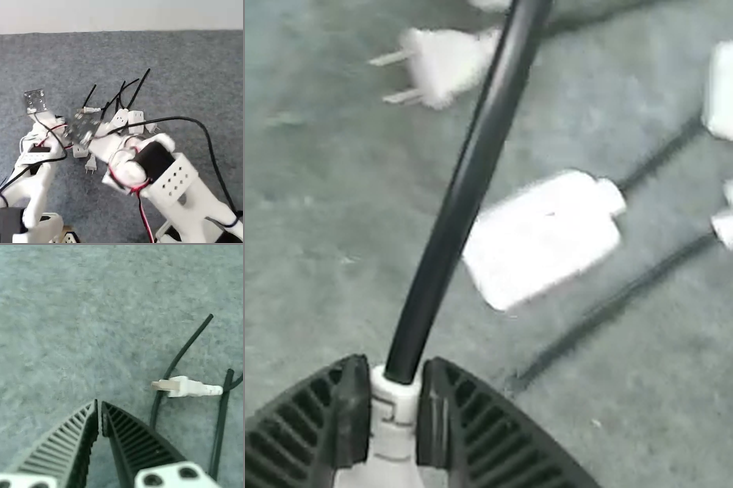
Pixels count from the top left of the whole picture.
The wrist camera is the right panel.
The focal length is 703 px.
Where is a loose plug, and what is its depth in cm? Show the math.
Position in the image: (439, 68)
Edge pixels: (434, 30), (436, 108)
Size in pixels = √((436 − 434)² + (108 − 30)²) = 78 px
True size ≈ 2.4 cm
Distance from the camera = focal length × true size ÷ size in pixels = 703 × 2.4 ÷ 78 = 21.6 cm
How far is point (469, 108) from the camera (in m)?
0.243
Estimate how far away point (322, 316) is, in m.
0.250
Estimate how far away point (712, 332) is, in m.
0.265
